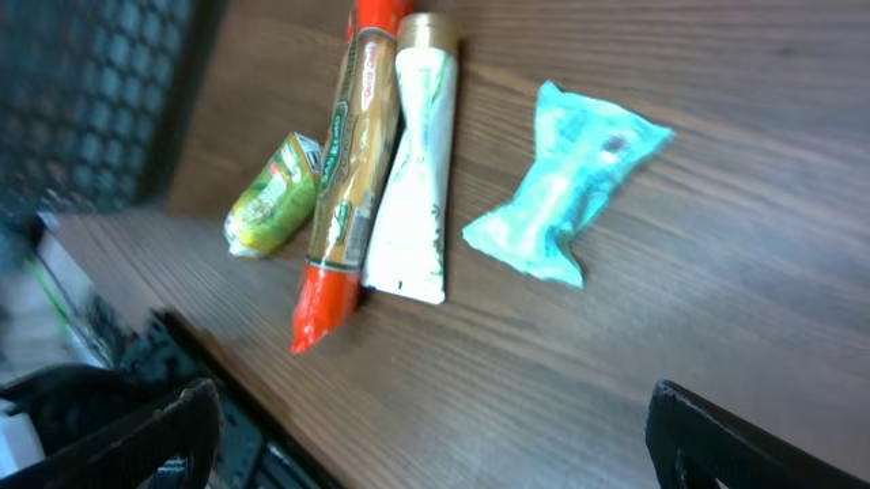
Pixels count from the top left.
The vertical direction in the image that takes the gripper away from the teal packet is down.
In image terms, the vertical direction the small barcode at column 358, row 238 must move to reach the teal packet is up.
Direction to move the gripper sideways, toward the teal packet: right.
